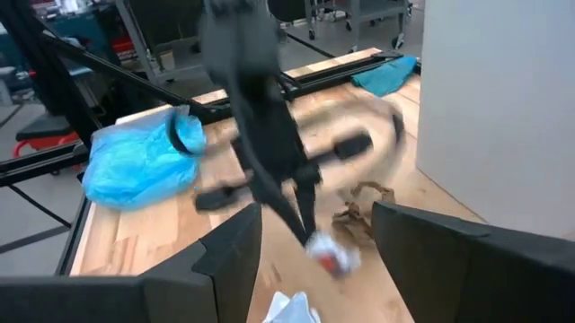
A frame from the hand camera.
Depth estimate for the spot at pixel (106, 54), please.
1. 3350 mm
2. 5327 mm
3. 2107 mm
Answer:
3.
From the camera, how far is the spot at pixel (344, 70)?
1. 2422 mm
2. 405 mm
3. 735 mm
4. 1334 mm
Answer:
3.
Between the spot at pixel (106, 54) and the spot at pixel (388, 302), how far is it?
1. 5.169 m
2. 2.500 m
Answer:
2.
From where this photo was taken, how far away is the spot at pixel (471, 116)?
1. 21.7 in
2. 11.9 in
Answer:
2.
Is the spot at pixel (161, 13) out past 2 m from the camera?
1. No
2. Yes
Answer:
2.
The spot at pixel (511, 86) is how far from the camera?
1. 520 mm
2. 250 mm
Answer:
2.
